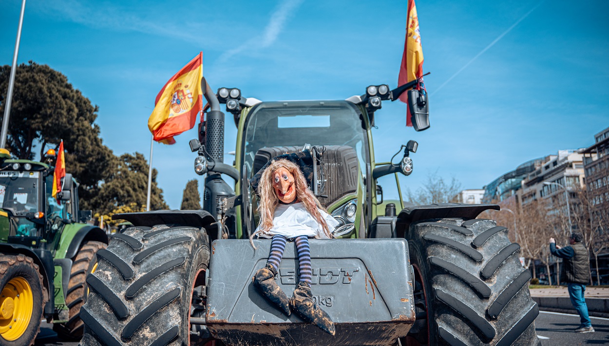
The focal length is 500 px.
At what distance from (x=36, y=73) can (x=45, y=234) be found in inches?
881

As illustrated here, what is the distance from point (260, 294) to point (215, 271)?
36 centimetres

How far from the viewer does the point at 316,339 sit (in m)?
3.22

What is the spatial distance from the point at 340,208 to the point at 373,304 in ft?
5.37

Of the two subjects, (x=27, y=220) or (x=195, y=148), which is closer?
(x=195, y=148)

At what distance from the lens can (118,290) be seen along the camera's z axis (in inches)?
126

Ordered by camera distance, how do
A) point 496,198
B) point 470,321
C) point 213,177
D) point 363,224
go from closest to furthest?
point 470,321 → point 363,224 → point 213,177 → point 496,198

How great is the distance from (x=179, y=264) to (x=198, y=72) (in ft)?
17.9

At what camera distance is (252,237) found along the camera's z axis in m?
3.40

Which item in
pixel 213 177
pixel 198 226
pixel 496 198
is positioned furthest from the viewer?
pixel 496 198

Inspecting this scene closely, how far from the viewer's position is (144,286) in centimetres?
321

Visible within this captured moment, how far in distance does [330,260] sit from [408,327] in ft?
2.14

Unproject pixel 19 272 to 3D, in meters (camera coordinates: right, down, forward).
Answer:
(-3.89, 1.36, 6.77)

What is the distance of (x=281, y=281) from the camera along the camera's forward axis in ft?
10.7

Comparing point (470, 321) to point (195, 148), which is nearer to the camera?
point (470, 321)

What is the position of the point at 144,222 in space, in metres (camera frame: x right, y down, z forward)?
(-1.26, 0.39, 3.91)

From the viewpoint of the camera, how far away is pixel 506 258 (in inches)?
132

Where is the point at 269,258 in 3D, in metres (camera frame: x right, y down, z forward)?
(-0.23, 0.57, 3.29)

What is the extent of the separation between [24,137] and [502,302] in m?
28.6

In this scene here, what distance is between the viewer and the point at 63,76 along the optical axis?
29.2 m

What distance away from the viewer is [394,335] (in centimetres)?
329

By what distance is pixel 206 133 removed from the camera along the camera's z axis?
5.41 m

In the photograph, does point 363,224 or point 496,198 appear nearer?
point 363,224
